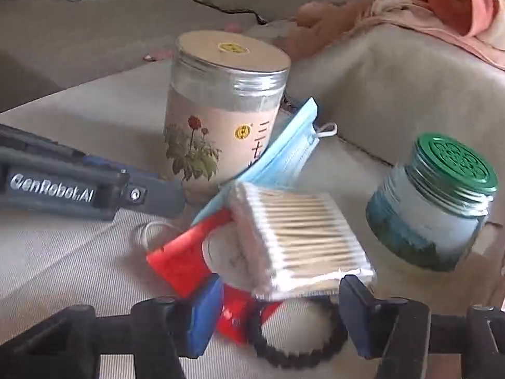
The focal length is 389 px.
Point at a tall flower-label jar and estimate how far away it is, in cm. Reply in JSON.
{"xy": [223, 111], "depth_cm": 21.6}
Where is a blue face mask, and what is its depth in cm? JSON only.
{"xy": [285, 152], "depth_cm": 27.8}
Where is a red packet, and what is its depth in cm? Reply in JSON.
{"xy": [184, 257], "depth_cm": 20.7}
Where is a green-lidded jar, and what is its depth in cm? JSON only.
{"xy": [431, 199], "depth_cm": 23.0}
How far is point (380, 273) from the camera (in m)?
0.25
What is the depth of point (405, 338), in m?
0.07
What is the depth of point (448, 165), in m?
0.23
